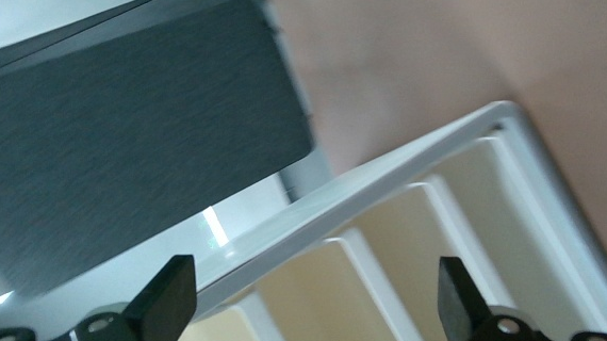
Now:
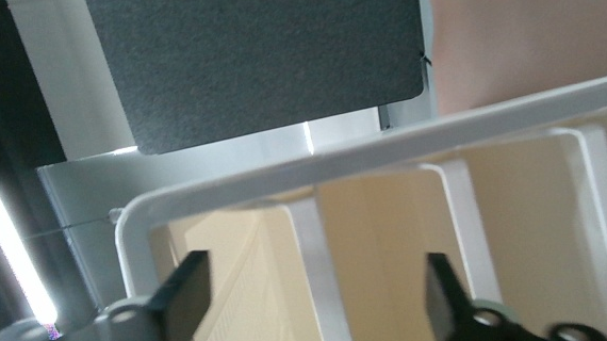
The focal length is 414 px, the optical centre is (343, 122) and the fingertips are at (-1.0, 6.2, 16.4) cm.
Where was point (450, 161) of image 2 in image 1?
[347, 230]
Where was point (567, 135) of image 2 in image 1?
[419, 186]
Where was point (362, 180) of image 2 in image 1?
[286, 264]
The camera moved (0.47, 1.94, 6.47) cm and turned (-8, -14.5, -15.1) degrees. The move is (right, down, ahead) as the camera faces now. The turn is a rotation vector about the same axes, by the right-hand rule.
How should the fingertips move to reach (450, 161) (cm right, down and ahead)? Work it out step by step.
In image 1: (347, 230)
Lens distortion: small
Without the rotation = (347, 230) rotated by (8, 14.5, 15.1) degrees = (430, 184)
Disparity in y = 184 - 161 = 23 px
Pixels from centre = 184 - 122 = 62 px
Depth = (focal length * move down - pixels from centre * move ahead) / disparity = (414 * 1.94 - 62 * 6.47) / 23 = (803.16 - 401.14) / 23 = 402.02 / 23 = 17.5 cm
Right of the camera = (x - centre x) * depth / focal length = (450 - 343) * 17.5 / 414 = 4.5 cm
Down from the camera = (y - centre y) * depth / focal length = (161 - 122) * 17.5 / 414 = 1.6 cm
Offset = (right, down, depth) - fingertips = (4.5, 1.6, 17.5) - (-1.0, 6.2, 16.4) = (5.5, -4.6, 1.1) cm
Between the fingers? no
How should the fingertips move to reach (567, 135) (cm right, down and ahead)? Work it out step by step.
In image 1: (419, 186)
Lens distortion: small
Without the rotation = (419, 186) rotated by (8, 14.5, 15.1) degrees = (518, 164)
Disparity in x = 518 - 567 = -49 px
Pixels from centre = 518 - 343 = 175 px
Depth = (focal length * move right - pixels from centre * move ahead) / disparity = (414 * 0.47 - 175 * 6.47) / (-49) = (194.58 - 1132.25) / (-49) = -937.67 / (-49) = 19.1 cm
Right of the camera = (x - centre x) * depth / focal length = (567 - 343) * 19.1 / 414 = 10.3 cm
Down from the camera = (y - centre y) * depth / focal length = (135 - 122) * 19.1 / 414 = 0.6 cm
Offset = (right, down, depth) - fingertips = (10.3, 0.6, 19.1) - (-1.0, 6.2, 16.4) = (11.3, -5.6, 2.7) cm
Between the fingers? no
